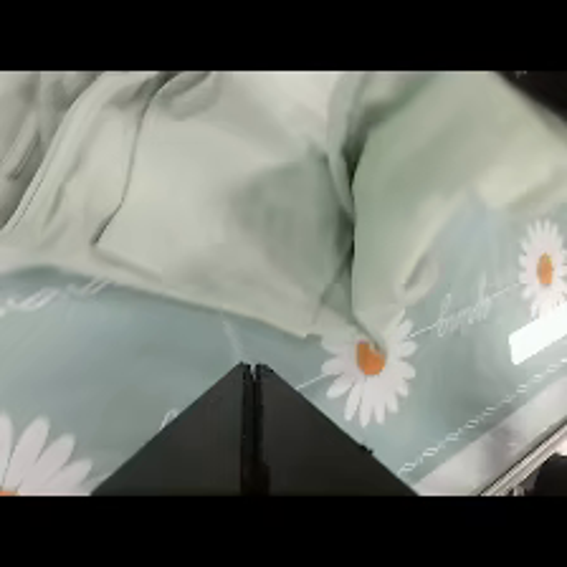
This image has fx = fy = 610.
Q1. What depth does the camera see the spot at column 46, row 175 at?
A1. 340 millimeters

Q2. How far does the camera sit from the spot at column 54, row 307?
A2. 342 millimeters

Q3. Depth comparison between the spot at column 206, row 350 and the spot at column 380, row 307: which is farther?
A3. the spot at column 380, row 307

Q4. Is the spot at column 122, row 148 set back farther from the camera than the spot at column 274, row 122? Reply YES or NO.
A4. NO

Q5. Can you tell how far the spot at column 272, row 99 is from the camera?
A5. 443 millimeters

